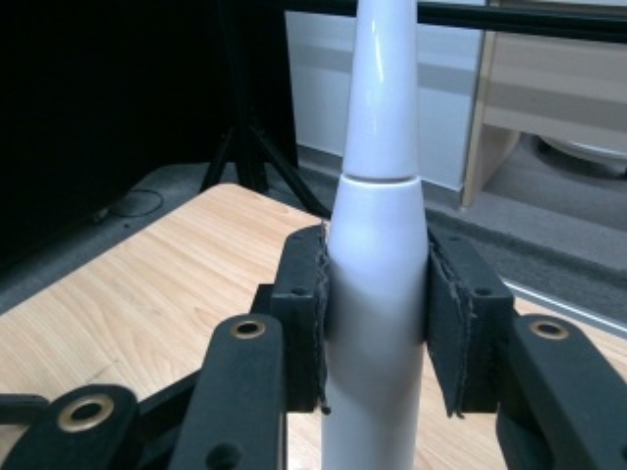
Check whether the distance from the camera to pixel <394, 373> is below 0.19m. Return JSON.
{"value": true}

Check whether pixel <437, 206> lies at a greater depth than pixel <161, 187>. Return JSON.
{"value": false}

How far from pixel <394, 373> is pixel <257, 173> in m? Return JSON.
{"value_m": 1.58}

